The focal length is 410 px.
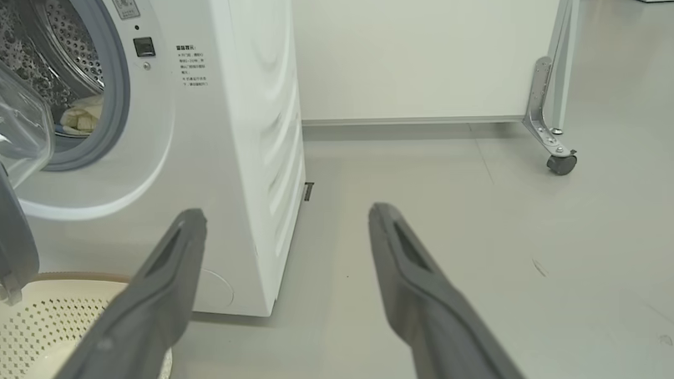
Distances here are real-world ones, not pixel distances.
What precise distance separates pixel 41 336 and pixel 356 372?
51.7cm

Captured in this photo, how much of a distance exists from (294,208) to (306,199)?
0.12 meters

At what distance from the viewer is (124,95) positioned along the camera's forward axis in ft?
1.59

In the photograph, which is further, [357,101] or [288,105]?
[357,101]

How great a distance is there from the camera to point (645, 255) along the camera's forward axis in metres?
0.83

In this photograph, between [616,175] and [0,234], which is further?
[616,175]

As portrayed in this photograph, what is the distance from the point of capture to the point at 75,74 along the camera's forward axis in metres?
0.73

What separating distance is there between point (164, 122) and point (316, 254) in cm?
45.0

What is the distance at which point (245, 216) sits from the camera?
56.3 cm

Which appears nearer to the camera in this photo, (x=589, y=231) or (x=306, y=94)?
(x=589, y=231)

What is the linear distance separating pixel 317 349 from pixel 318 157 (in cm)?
61.6

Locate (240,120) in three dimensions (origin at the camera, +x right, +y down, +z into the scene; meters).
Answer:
(-0.120, -0.085, 0.501)

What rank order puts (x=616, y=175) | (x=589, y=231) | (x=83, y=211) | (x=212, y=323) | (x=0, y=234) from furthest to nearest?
(x=616, y=175)
(x=589, y=231)
(x=212, y=323)
(x=83, y=211)
(x=0, y=234)

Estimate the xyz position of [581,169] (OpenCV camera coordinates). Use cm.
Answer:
(59.8, -5.0, 108.5)

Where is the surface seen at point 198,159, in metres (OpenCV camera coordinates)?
(-0.176, -0.038, 0.512)

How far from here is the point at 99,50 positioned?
1.473ft

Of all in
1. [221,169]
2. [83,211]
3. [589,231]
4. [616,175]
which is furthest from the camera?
[616,175]

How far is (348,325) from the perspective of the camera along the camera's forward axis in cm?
70.9

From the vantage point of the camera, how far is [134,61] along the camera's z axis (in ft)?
1.51

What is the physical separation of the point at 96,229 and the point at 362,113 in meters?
0.79

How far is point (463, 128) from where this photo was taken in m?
1.29

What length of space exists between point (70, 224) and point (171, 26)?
0.38 metres

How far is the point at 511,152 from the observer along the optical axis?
3.840 ft
